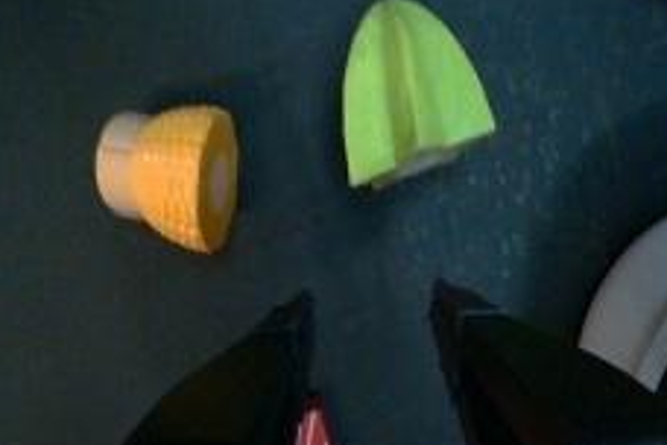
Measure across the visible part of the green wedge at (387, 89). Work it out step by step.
Real span: about 4.4 cm
Opposite edges: (342, 106), (469, 60)
Span in pixels = sqrt((469 - 342)^2 + (106 - 60)^2) = 135 px
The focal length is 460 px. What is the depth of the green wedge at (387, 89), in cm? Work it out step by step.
Distance from the camera = focal length * real span / span in pixels = 460 * 4.4 / 135 = 15.0 cm
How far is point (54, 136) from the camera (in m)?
0.177
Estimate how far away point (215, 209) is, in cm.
16.3
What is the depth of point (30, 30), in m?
0.170
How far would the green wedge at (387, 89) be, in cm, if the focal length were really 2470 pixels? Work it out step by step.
Distance from the camera = focal length * real span / span in pixels = 2470 * 4.4 / 135 = 80.5 cm
